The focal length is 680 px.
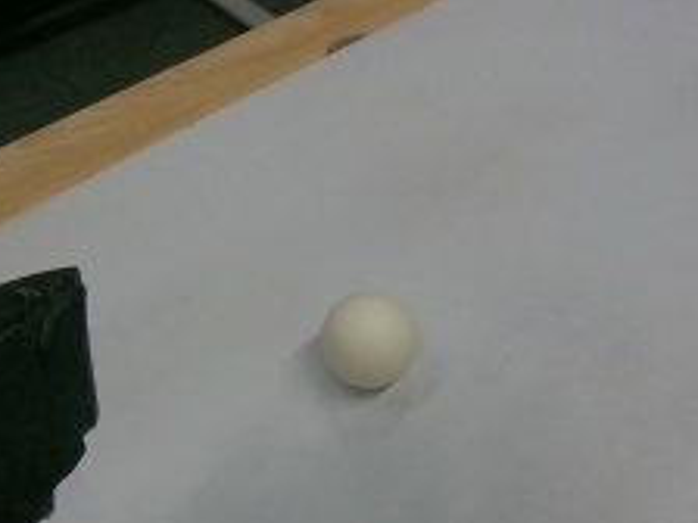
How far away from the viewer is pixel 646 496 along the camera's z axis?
250 mm

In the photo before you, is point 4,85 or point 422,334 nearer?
point 422,334

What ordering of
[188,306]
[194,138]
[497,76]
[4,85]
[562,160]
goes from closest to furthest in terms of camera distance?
[188,306], [562,160], [194,138], [497,76], [4,85]

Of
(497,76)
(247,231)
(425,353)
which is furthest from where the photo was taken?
(497,76)

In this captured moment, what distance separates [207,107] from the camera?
0.46 m

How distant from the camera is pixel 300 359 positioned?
30.0cm

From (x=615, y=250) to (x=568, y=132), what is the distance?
0.310 ft

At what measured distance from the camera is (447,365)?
0.29 metres

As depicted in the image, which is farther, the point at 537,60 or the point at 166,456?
the point at 537,60

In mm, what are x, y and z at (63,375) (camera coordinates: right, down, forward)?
(-34, 13, 80)

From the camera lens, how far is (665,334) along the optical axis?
29.8 cm

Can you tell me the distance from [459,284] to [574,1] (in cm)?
28.9

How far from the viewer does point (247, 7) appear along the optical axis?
1.69 meters

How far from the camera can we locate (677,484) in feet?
0.83

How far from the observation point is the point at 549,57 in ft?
1.47

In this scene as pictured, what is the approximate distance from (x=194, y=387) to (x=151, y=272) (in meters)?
0.07

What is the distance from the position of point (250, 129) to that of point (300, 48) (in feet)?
0.40

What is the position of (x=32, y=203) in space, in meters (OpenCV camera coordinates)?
(-0.189, -0.034, 0.408)

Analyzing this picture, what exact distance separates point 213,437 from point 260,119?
0.702 feet

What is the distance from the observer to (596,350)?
294mm

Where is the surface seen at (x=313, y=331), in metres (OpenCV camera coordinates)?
(-0.016, 0.032, 0.310)

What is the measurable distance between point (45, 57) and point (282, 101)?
1.44m

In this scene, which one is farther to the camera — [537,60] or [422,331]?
[537,60]
